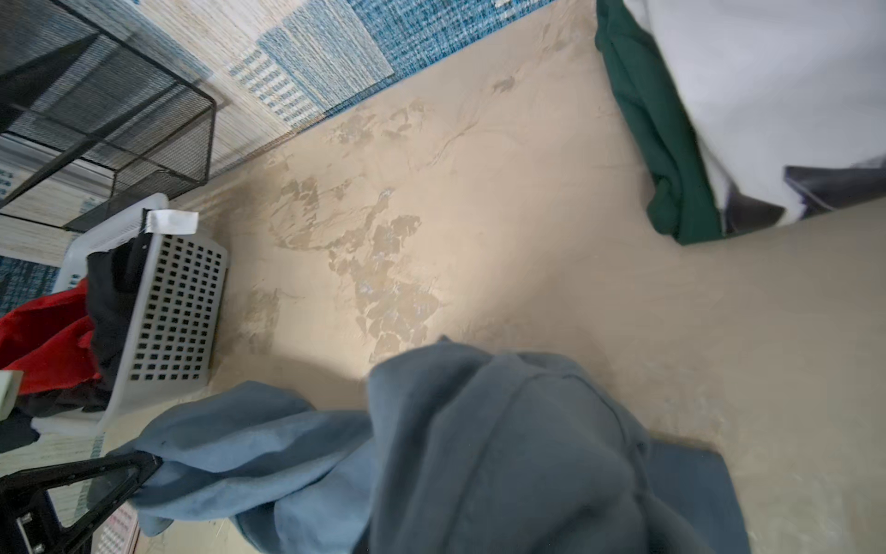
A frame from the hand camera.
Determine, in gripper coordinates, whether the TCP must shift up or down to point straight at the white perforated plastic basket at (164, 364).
For pointing at the white perforated plastic basket at (164, 364), the required vertical shift in the end effector's frame is down.
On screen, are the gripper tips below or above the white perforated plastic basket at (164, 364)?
The gripper tips appear below the white perforated plastic basket at (164, 364) in the picture.
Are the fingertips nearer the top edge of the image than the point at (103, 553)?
Yes.
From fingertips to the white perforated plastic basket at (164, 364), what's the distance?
About 433 millimetres from the white perforated plastic basket at (164, 364).
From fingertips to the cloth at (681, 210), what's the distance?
About 204 millimetres from the cloth at (681, 210).
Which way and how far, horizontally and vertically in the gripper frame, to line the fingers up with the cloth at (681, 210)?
The sideways and vertical offset from the gripper's axis to the cloth at (681, 210) is 155 millimetres to the right and 33 millimetres up.
